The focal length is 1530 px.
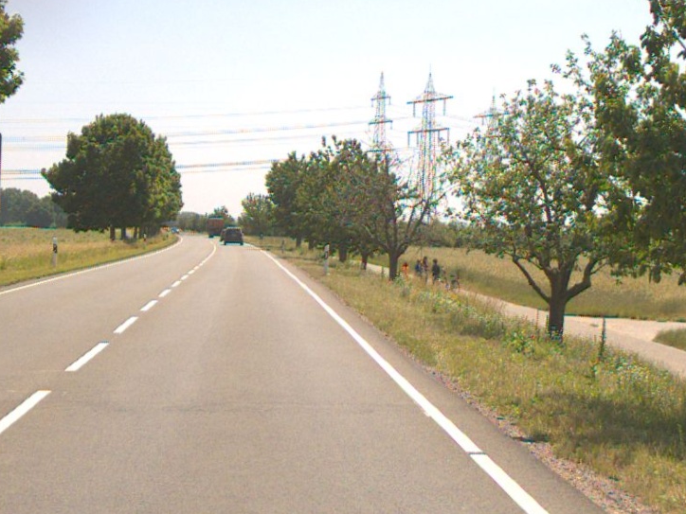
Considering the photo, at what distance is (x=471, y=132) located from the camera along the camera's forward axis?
92.9ft

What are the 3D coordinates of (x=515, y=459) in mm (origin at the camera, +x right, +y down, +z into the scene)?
(1164, 1305, 10426)

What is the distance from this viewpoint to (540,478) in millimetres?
9613

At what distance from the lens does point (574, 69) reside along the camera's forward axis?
92.7 ft

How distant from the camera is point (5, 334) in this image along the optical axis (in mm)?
21185

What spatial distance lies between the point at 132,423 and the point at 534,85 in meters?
16.8

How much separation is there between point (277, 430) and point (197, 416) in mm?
1103

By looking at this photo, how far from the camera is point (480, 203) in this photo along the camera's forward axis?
96.1 ft

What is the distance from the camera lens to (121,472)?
381 inches

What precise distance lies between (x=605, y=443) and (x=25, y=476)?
449 centimetres

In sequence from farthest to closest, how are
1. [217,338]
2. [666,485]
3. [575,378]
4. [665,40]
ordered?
[217,338]
[575,378]
[665,40]
[666,485]

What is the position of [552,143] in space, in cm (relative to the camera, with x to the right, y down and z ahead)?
(369, -191, 2720)

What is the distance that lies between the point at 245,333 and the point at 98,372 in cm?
627

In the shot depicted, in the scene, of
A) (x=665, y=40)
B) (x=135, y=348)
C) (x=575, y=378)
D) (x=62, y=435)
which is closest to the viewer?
(x=62, y=435)

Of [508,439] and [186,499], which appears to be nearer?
[186,499]

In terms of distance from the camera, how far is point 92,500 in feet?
28.4

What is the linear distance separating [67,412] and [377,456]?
3.27 meters

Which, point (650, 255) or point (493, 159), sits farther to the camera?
point (493, 159)

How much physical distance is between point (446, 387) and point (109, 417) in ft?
13.2

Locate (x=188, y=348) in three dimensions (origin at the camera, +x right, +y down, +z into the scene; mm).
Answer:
(-1968, 1111, 19404)

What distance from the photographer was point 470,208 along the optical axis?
28.9 metres

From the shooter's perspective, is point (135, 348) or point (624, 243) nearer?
point (624, 243)

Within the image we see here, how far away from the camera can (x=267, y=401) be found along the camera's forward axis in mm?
13692
